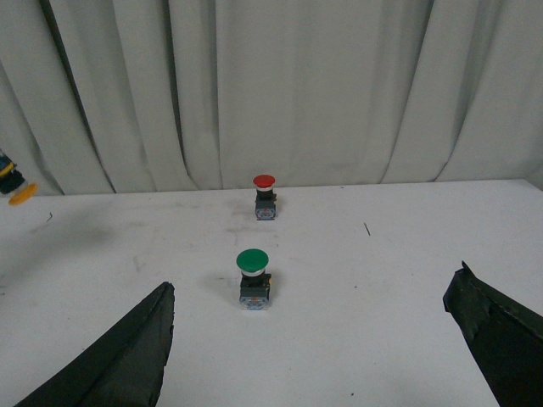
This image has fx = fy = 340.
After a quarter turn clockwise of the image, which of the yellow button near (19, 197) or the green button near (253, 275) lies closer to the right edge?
The yellow button
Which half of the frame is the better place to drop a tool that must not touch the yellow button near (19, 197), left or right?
Right
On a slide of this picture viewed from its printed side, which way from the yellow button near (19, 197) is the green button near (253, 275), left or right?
Right
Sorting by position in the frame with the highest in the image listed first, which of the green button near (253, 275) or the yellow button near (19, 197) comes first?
The yellow button
